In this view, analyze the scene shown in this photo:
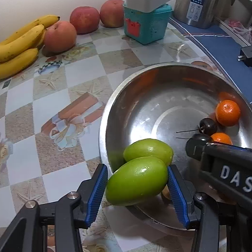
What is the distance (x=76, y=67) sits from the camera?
242mm

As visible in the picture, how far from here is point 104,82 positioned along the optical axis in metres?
0.225

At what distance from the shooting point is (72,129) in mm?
193

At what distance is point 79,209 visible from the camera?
70 mm

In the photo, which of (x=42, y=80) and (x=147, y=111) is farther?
(x=42, y=80)

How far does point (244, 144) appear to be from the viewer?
174mm

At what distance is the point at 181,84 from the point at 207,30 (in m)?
0.298

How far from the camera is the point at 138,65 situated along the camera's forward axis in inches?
9.52

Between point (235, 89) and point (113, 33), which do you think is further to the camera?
point (113, 33)

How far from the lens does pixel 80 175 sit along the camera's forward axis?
16.9 cm

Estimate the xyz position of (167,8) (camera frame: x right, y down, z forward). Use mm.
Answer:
(75, -224, 210)

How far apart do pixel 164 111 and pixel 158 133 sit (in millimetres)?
34

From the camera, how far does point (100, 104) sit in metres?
0.209

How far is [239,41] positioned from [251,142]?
1.301 ft

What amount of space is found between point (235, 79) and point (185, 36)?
6.35 inches

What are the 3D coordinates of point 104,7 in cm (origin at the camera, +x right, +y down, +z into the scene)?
(-5.7, -28.0, 26.7)

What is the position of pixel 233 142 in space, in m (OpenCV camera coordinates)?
(0.162, 0.024, 0.181)

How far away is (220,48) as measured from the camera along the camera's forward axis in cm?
28.9

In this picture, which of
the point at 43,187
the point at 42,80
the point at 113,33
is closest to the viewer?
the point at 43,187

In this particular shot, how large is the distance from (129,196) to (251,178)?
0.087 m

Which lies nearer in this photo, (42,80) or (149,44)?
(42,80)

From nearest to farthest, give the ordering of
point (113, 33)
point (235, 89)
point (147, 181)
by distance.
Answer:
point (147, 181)
point (235, 89)
point (113, 33)

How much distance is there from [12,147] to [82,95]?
0.463 ft
